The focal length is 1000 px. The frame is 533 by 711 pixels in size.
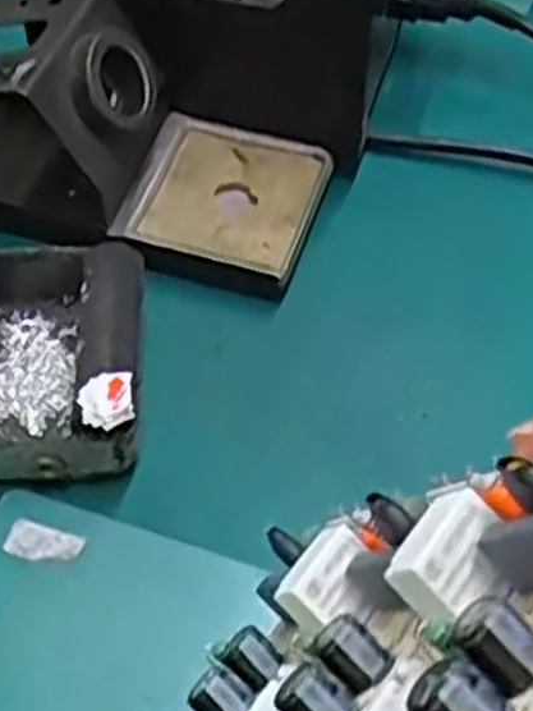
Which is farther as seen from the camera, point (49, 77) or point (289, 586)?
point (49, 77)

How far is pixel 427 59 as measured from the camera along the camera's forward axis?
0.450 metres

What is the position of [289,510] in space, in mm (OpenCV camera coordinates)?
(7, 50, 322)

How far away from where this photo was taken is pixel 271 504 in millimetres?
323

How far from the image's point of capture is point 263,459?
12.98 inches

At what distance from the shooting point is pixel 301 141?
0.395m

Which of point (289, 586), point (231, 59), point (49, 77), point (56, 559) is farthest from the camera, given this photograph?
point (231, 59)

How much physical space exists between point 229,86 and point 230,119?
16 millimetres

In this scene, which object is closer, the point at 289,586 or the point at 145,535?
the point at 289,586

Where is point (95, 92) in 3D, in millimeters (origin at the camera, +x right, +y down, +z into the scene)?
(-59, -91, 341)

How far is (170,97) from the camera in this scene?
401 mm

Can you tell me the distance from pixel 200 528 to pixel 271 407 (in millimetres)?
49

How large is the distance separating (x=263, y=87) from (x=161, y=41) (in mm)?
43

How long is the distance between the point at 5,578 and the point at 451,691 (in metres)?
0.199

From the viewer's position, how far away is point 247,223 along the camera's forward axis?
0.380 m

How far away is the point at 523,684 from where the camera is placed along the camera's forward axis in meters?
0.139

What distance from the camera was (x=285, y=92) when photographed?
14.99 inches

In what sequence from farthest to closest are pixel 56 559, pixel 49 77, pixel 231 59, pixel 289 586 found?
pixel 231 59, pixel 49 77, pixel 56 559, pixel 289 586

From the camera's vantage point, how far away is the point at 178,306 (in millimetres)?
362

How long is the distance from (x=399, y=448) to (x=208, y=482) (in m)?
0.066

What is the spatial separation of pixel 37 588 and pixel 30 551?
0.011 metres

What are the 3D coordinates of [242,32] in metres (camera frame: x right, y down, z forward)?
(-0.009, -0.120, 0.366)

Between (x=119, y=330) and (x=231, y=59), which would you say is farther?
(x=231, y=59)
